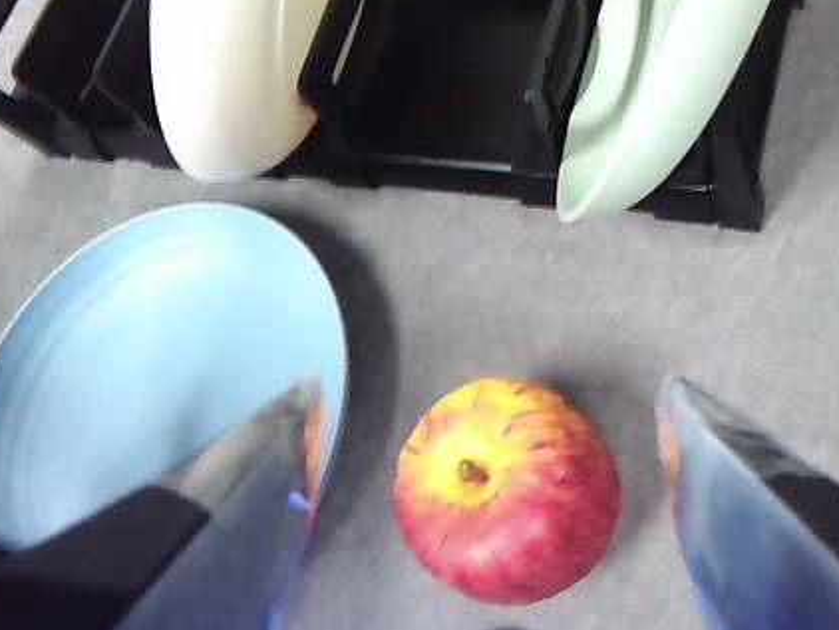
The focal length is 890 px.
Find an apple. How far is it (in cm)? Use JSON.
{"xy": [507, 481], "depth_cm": 27.4}
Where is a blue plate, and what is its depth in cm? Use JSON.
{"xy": [181, 320], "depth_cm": 43.1}
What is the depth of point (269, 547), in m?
0.107
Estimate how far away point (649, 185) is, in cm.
26.4
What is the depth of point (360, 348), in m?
0.391
